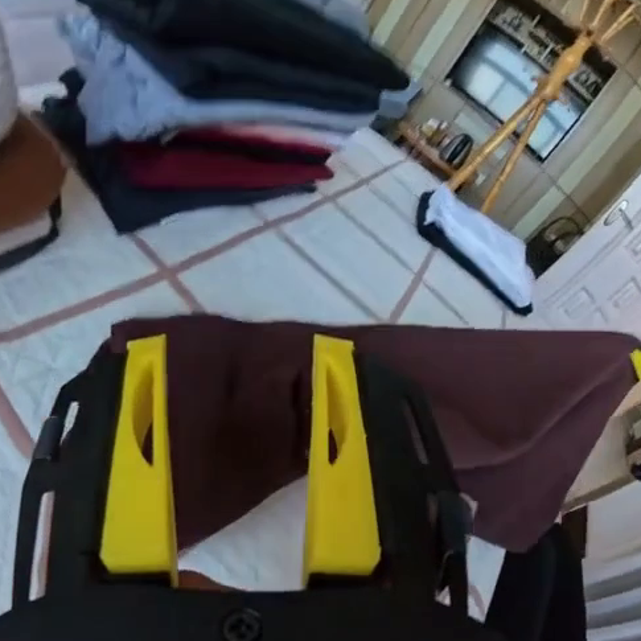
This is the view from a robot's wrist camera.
1. Say whether pixel (185, 115) sits closer to the lens than pixel (361, 181) does. Return a boolean.
True
2. Depth ordering question: pixel (290, 144) in front of pixel (414, 99) relative to the camera? Return a boolean.
True
3. From the camera, how far is pixel (393, 278)? Roughly is fine.
56 cm.
4. Tell me the distance from the viewpoint to pixel (268, 210). Roughly is fine.
50 cm.
5. Estimate how far from the lens pixel (274, 602) is. Roughly is fine.
5 cm.
6. From pixel (268, 210), how far is pixel (393, 278)? Roughly is fine.
21 cm.
7. Checking: how far is pixel (185, 115) from pixel (414, 99)? Roughly is fine.
379 cm.
